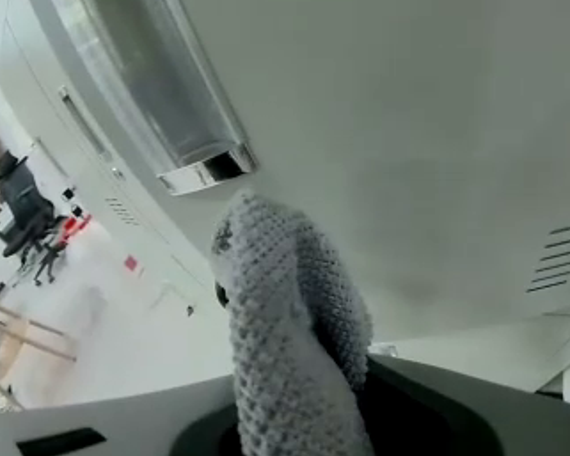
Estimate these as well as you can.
How far are the spot at pixel x=261, y=428 and the grey knitted cloth near x=290, y=345 from each other in cm? Reply in plain English.

As the crow flies, the spot at pixel x=261, y=428 to the grey knitted cloth near x=290, y=345 is 2.1 cm.

Can you estimate how far the spot at pixel x=228, y=403 is from the spot at pixel x=286, y=215 in cm? Reply in plain English.

The distance from the spot at pixel x=286, y=215 to the spot at pixel x=228, y=403 is 5.7 cm.

Estimate depth: the grey knitted cloth near x=290, y=345. Use cm. Reply in plain English.

Seen from the camera, the grey knitted cloth near x=290, y=345 lies at a depth of 6.5 cm.

